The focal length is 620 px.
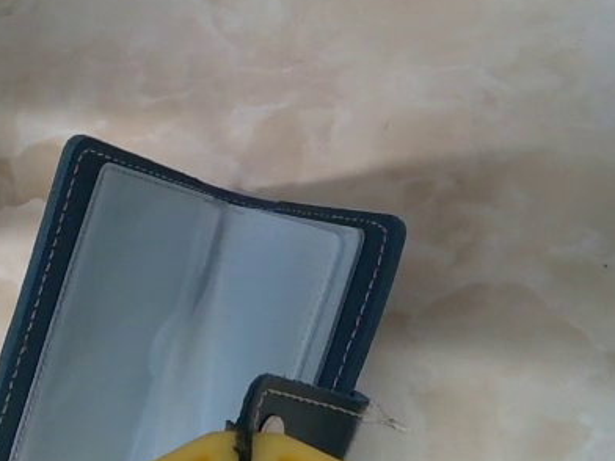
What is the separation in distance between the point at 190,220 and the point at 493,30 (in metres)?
0.106

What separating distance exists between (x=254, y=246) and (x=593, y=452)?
0.105 metres

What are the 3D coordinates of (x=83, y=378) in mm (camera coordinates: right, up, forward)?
(-58, -39, 156)

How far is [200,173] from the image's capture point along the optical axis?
0.214m

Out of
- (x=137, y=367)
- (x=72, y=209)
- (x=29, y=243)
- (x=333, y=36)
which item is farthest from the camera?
(x=29, y=243)

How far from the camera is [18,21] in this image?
25.3cm

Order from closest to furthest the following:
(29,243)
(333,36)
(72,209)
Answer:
1. (72,209)
2. (333,36)
3. (29,243)

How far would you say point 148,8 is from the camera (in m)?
0.231

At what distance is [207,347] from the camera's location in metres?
0.181

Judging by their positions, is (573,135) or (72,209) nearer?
(72,209)

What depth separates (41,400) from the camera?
14.6 centimetres

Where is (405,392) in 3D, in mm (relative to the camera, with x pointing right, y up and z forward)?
(28, -47, 183)

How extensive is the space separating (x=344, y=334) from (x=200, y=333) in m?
0.056

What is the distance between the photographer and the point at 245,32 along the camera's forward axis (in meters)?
0.216

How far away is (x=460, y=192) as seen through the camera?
18.6 centimetres

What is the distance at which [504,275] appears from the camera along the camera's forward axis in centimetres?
17.9

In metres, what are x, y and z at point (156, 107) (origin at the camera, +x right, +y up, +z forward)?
(-0.056, 0.046, 0.224)

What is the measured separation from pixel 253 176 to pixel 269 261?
4.3 centimetres

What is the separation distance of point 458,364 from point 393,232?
0.187 feet

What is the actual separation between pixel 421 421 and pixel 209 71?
0.136 metres

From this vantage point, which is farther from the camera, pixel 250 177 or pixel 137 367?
pixel 250 177

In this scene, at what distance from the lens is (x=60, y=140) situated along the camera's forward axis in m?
0.237

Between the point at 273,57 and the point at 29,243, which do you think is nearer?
the point at 273,57
